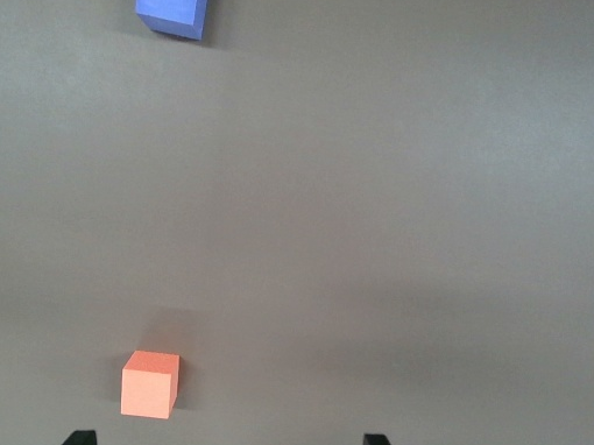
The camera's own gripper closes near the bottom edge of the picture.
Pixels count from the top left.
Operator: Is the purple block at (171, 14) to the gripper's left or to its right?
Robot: left
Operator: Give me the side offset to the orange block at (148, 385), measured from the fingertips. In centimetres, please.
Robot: 12.9 cm left
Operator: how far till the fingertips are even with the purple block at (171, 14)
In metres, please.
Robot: 0.322 m
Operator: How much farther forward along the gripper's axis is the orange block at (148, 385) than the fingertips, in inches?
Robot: 15.2 in
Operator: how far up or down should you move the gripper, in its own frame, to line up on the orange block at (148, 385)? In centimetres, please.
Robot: 11.9 cm down
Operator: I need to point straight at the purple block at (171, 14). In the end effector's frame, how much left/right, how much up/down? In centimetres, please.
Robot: 7.9 cm left, then 28.9 cm up
